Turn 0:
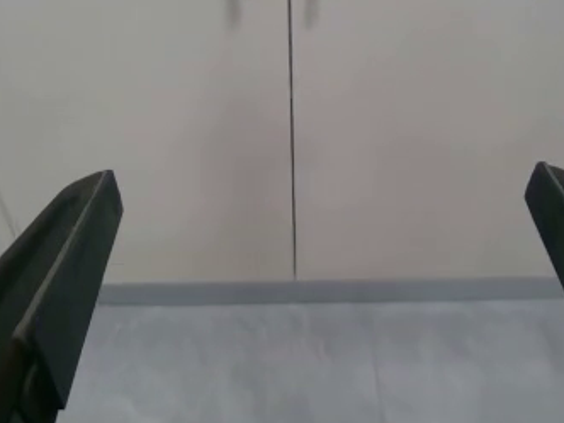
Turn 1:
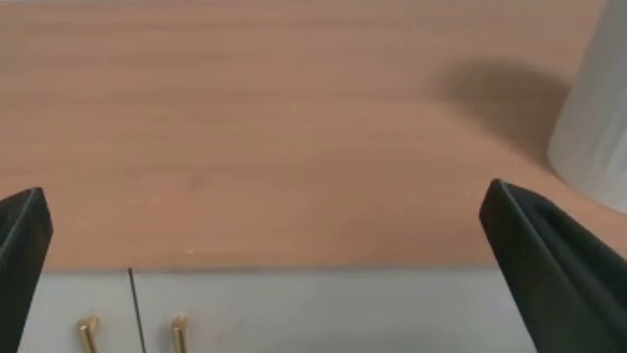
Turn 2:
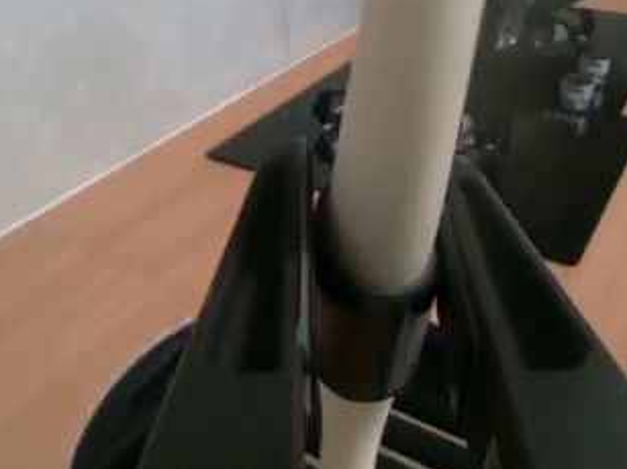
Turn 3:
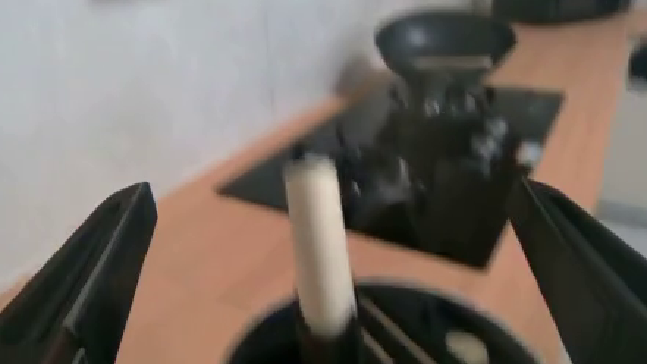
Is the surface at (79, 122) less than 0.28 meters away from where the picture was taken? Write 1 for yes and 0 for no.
0
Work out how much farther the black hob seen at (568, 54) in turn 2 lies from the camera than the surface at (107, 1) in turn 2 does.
0.201 meters.
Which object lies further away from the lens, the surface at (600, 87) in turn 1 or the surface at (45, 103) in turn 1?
The surface at (45, 103) in turn 1.
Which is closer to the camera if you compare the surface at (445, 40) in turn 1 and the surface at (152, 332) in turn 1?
The surface at (152, 332) in turn 1.
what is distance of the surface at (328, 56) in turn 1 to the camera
0.770 meters.
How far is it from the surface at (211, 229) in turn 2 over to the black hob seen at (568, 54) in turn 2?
0.587 meters.
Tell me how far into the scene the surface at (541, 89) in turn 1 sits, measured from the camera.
0.729 meters.
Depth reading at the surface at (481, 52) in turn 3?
1.099 meters.
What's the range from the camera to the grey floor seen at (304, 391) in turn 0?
0.856 meters.
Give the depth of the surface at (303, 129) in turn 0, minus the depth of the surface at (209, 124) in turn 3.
-0.200 meters.
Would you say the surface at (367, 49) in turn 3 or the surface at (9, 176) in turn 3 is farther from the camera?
The surface at (367, 49) in turn 3.
